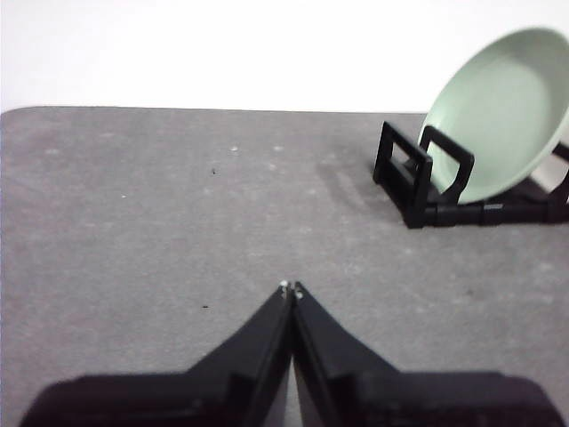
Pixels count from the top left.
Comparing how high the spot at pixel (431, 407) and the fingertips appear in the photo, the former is lower.
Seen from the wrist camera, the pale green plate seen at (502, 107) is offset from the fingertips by 236 mm to the right.
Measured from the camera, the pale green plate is 453 mm away.
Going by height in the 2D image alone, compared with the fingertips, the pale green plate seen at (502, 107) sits higher.
